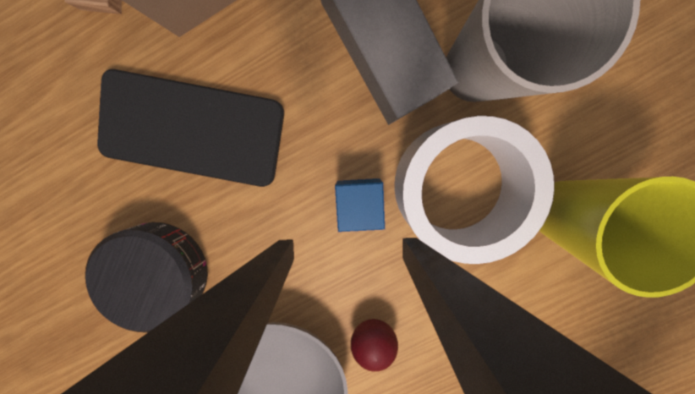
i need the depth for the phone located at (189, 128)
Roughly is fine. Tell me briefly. Roughly 25 centimetres from the viewpoint.
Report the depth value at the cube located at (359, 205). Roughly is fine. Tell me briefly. Roughly 23 centimetres.
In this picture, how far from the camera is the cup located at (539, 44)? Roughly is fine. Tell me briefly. Maybe 20 centimetres.
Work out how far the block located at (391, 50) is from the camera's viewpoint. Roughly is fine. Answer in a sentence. It's roughly 19 centimetres from the lens.
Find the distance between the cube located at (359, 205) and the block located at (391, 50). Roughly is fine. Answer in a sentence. It's about 10 centimetres.
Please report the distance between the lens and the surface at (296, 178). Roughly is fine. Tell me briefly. Roughly 26 centimetres from the viewpoint.
